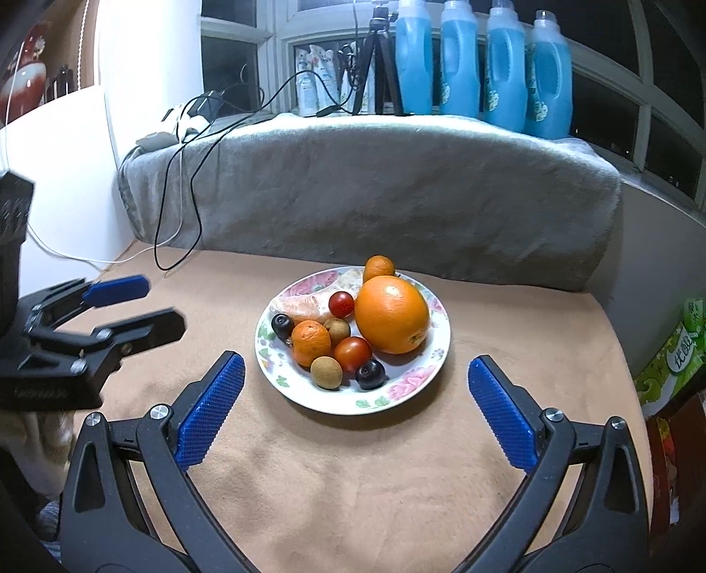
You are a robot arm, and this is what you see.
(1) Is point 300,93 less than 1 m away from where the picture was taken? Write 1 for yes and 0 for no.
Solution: 1
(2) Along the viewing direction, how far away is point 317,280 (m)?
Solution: About 0.304 m from the camera.
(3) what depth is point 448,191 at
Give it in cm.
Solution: Approximately 27.1 cm.
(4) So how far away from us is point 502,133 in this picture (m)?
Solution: It's roughly 0.227 m from the lens.
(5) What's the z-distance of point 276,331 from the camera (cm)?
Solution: 23.7 cm from the camera.
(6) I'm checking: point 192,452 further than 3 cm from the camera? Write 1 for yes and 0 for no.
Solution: 1
